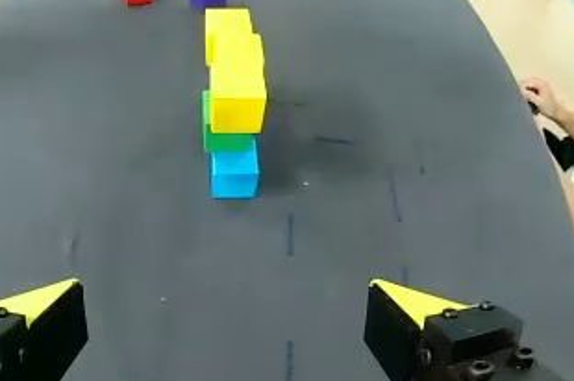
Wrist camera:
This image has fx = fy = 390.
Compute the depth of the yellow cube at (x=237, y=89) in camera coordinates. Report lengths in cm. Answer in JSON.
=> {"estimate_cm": 21.4}
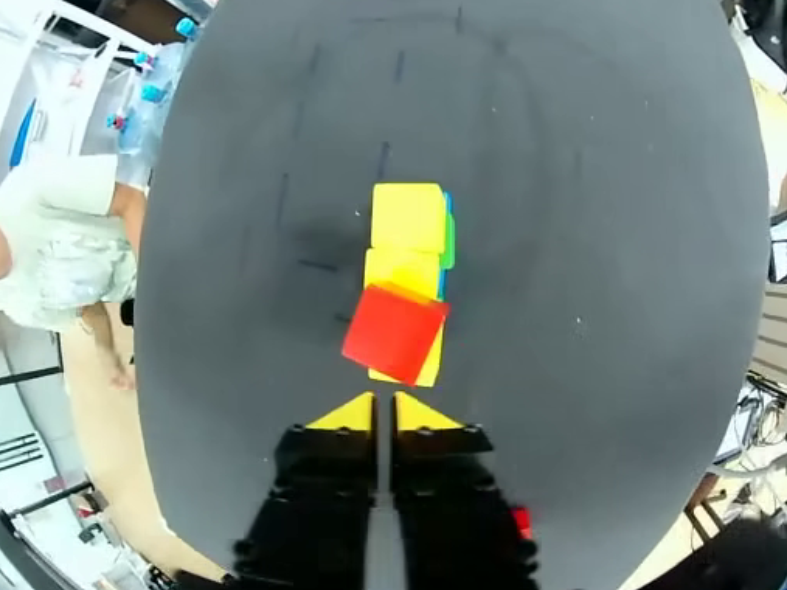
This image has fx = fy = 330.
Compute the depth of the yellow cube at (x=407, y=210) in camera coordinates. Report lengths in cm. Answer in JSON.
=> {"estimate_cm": 14.5}
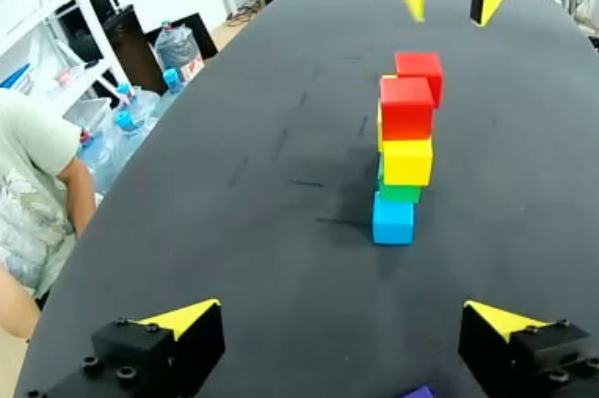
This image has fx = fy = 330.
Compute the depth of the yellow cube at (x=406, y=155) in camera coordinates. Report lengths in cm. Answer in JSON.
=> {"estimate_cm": 20.2}
